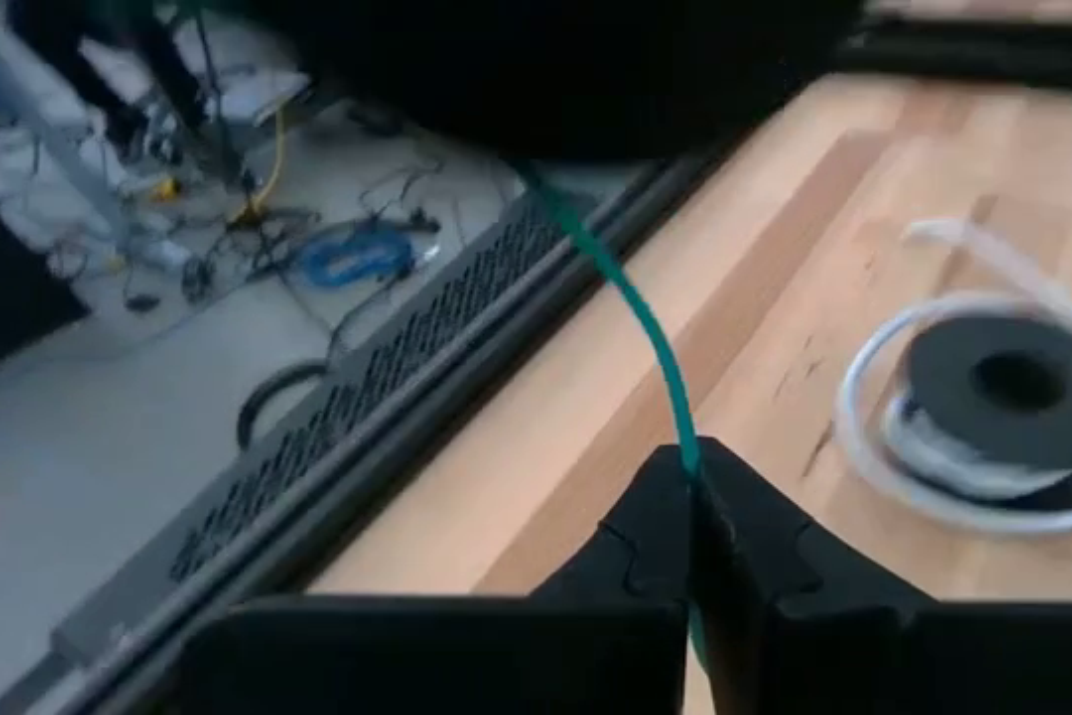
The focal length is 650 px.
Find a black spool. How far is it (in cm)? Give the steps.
Location: (1019, 388)
Endpoints: (1009, 509), (1032, 318)
Size in pixels = √((1032 - 1009)² + (509 - 318)²) = 192 px
Physical size ≈ 6.3 cm
Depth = focal length × physical size / size in pixels = 650 × 6.3 / 192 = 21.3 cm
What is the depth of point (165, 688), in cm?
18.8
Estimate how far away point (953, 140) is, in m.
0.36
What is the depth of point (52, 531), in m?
1.28
